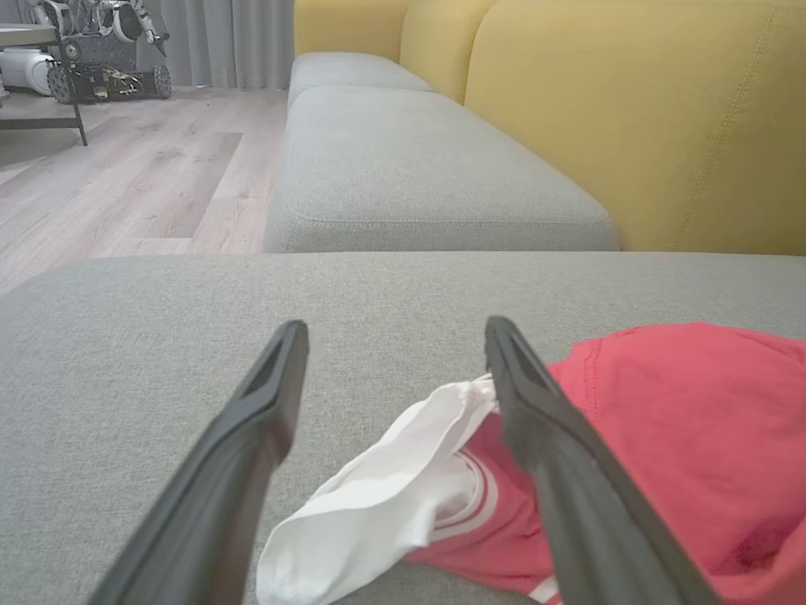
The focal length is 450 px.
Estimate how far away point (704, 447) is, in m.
0.202
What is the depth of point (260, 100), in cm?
311.0
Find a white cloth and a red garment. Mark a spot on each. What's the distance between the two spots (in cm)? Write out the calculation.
White cloth: at (407, 484), depth ~ 17.9 cm
Red garment: at (779, 468), depth ~ 18.8 cm
Difference in the image plane ~ 16.2 cm
Depth difference = 18.8 - 17.9 = 0.9 cm
Straight-line distance = sqrt(difference in the image plane**2 + depth difference**2) = sqrt(16.2**2 + 0.9**2) = 16.2 cm
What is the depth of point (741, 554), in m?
0.180
